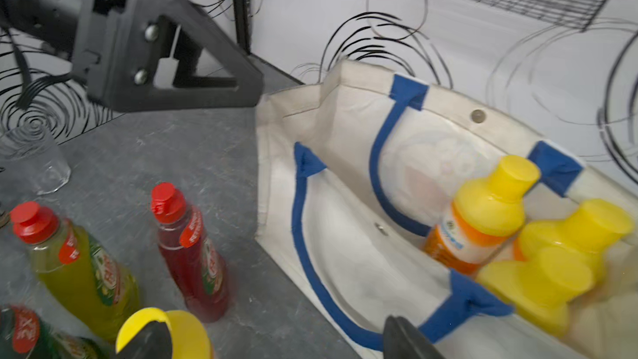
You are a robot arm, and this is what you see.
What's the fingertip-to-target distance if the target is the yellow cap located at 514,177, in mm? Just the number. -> 229
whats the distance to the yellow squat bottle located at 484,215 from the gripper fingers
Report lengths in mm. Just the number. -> 235
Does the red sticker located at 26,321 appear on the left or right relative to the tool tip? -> left
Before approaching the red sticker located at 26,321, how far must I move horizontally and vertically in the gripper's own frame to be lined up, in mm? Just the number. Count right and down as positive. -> -200, 120
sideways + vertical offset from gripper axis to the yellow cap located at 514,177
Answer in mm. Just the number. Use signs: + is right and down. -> 182, 22
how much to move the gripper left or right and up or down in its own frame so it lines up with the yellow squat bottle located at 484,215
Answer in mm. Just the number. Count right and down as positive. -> 176, 60
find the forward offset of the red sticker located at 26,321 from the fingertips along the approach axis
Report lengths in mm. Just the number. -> 92
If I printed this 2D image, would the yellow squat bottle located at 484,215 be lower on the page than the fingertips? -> no
